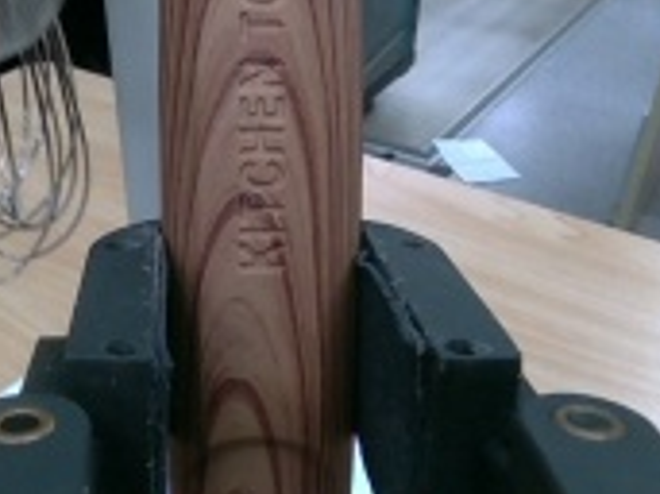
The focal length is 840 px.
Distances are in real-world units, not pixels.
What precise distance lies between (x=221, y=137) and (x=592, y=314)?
39.0 centimetres

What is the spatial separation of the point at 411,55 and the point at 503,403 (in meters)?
2.288

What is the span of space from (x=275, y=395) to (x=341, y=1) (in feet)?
0.147

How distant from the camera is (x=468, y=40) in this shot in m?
2.512

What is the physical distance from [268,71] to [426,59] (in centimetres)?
236.1

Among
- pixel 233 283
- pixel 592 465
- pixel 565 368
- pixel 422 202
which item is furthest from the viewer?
pixel 422 202

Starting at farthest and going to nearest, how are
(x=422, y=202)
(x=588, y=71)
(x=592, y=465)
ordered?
(x=588, y=71) → (x=422, y=202) → (x=592, y=465)

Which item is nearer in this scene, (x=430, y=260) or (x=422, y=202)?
(x=430, y=260)

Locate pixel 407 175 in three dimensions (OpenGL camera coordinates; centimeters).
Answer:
(4.7, 4.6, -55.7)

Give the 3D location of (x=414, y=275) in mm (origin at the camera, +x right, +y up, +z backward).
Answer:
(9, -3, -92)

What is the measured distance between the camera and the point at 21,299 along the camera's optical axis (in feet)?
1.407

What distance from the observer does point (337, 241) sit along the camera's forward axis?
3.77 inches

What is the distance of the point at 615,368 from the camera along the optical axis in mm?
419

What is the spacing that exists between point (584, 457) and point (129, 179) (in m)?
0.178

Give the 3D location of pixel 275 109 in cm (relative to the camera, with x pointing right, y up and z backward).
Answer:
(-0.6, 1.5, -9.3)

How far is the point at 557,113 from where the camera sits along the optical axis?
83.51 inches

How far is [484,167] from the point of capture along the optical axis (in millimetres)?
1882

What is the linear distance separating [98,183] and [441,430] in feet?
1.590

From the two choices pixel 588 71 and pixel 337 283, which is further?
pixel 588 71

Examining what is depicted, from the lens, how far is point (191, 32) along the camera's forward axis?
9.3 cm

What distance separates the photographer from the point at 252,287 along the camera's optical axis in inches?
3.62

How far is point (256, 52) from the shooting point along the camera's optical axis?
0.093 meters
